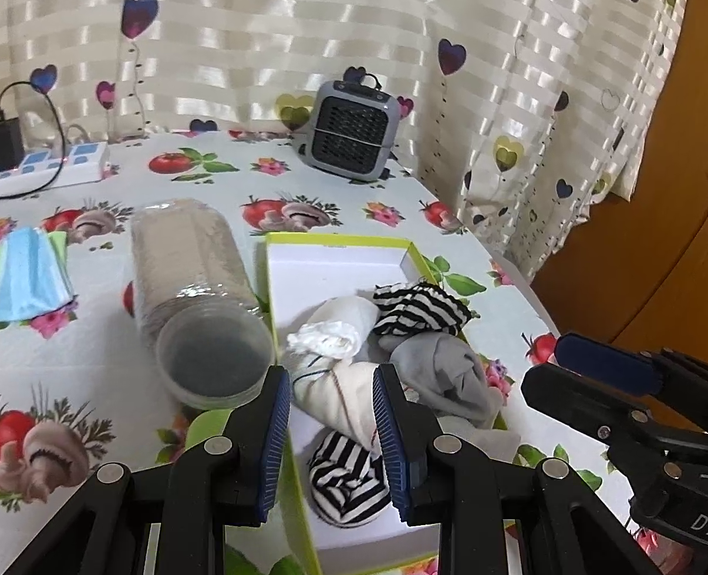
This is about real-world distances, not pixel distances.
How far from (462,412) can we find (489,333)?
0.489 ft

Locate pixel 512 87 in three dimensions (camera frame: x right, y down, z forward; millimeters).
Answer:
(301, -367, 552)

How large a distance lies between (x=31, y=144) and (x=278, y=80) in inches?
16.88

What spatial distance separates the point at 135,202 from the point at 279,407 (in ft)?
1.221

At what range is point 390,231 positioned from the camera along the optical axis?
1.434 ft

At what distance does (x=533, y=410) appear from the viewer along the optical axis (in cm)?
29.3

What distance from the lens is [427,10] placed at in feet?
1.578

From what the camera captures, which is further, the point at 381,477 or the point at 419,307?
the point at 419,307

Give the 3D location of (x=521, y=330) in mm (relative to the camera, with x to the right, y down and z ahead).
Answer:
(185, 48, 366)

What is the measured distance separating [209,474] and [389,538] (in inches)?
7.03

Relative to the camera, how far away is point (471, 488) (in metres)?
0.065

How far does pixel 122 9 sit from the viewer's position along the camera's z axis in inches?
11.85

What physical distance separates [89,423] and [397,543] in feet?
0.717

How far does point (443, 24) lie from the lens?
48.9 centimetres

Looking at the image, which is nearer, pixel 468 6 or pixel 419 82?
pixel 468 6

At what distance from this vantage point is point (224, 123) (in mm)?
524

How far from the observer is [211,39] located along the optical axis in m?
0.396

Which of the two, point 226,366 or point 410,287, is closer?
point 226,366

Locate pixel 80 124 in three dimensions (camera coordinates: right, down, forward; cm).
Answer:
(-42.4, -25.8, 40.4)

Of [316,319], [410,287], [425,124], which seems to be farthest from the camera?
[425,124]

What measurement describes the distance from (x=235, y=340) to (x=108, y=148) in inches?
17.66

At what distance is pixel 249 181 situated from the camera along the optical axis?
0.443m

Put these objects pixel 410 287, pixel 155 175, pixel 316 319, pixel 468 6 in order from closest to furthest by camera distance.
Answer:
pixel 316 319 → pixel 410 287 → pixel 155 175 → pixel 468 6
